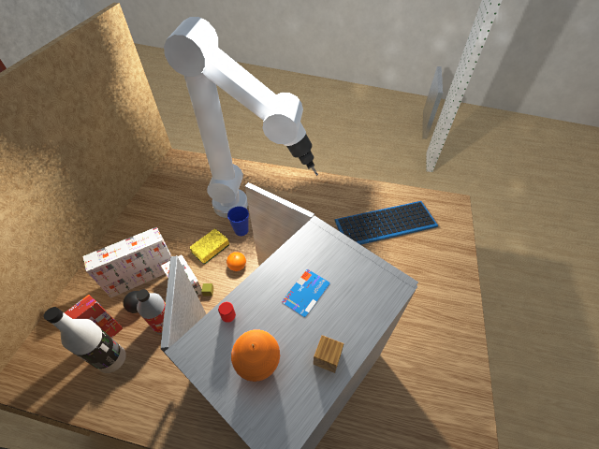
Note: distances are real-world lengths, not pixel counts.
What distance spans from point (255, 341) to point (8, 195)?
0.808 meters

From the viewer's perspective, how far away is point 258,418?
504mm

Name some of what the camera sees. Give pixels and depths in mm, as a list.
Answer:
- keyboard (387,223): 1253 mm
- sponge (210,246): 1160 mm
- block (328,354): 526 mm
- bottle (151,309): 897 mm

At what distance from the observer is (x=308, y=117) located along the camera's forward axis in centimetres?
275.8

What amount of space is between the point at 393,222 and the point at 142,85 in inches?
42.55

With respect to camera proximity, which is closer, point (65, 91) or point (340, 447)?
point (340, 447)

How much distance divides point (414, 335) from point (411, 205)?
0.513 metres

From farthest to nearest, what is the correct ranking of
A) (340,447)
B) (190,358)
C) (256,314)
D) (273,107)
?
(273,107)
(340,447)
(256,314)
(190,358)

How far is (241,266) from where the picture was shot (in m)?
1.109

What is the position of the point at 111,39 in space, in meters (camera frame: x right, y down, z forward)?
(-0.613, -0.604, 1.106)

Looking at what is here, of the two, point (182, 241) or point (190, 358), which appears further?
point (182, 241)

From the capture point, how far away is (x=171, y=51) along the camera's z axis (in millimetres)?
824

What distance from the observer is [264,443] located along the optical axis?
1.586ft

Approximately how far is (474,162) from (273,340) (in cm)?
236.1

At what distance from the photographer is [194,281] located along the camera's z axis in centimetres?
103.1

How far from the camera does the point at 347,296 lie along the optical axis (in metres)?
0.631

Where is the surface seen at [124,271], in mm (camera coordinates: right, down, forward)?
(-530, 144, 1029)

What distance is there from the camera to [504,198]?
218.0cm
